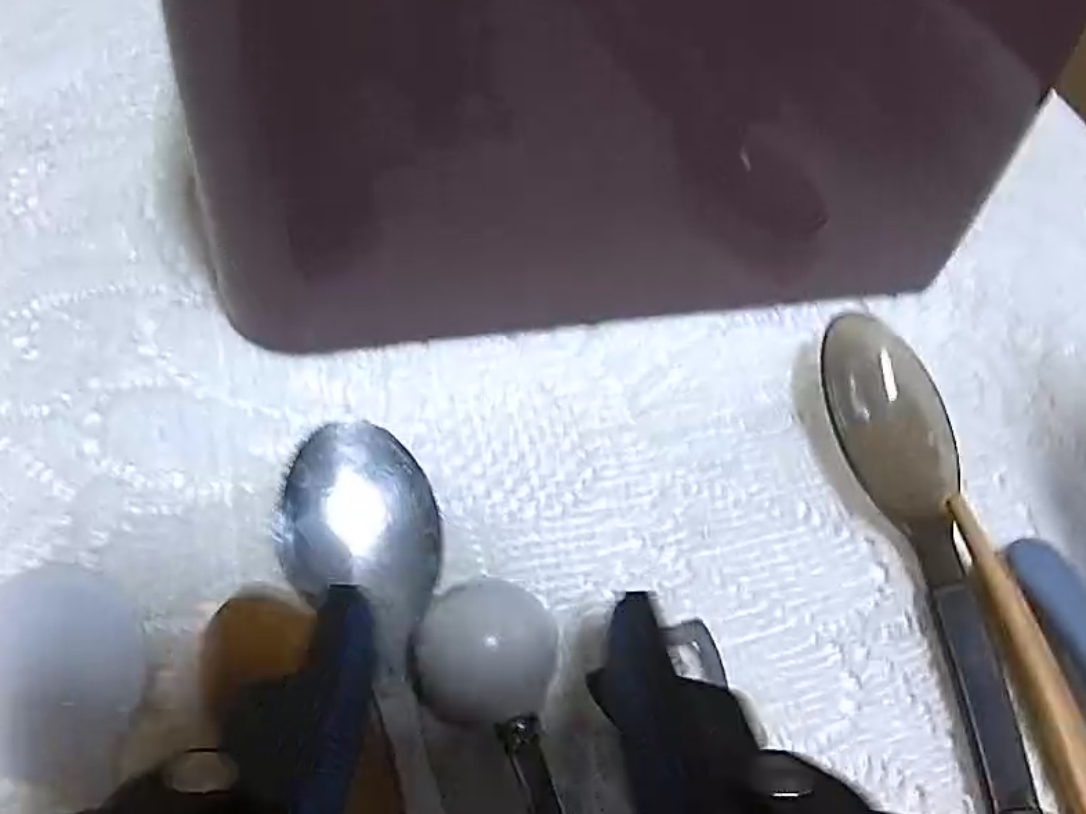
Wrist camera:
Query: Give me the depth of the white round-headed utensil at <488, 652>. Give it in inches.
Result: Somewhere near 4.6 inches.
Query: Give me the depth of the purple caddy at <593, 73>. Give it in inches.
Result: Somewhere near 5.0 inches.
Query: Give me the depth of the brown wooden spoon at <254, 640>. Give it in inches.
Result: Somewhere near 4.8 inches.
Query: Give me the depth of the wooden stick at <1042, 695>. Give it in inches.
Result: Somewhere near 5.0 inches.
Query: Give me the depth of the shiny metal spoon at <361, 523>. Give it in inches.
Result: Somewhere near 5.2 inches.
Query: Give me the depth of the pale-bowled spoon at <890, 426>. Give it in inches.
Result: Somewhere near 6.0 inches.
